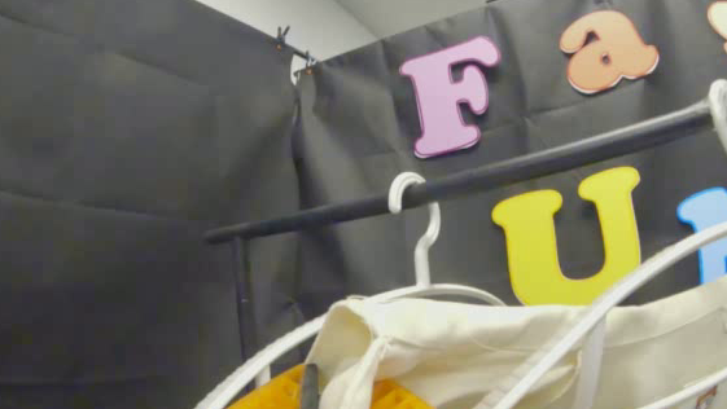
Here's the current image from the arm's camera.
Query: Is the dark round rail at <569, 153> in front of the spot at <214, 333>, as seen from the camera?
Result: Yes
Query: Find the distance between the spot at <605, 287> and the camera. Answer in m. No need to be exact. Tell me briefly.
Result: The depth of the spot at <605, 287> is 0.71 m.
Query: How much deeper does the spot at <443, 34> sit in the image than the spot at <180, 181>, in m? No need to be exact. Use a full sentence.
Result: How much farther the spot at <443, 34> is than the spot at <180, 181> from the camera: 0.24 m.
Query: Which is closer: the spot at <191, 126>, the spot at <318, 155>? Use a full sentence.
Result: Out of the spot at <191, 126> and the spot at <318, 155>, closest to the camera is the spot at <191, 126>.
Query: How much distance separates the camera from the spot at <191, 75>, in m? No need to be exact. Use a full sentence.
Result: The spot at <191, 75> appears at a camera distance of 1.03 m.
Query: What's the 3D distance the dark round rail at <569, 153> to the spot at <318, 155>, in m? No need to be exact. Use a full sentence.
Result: A straight line from the dark round rail at <569, 153> to the spot at <318, 155> would be 0.99 m long.
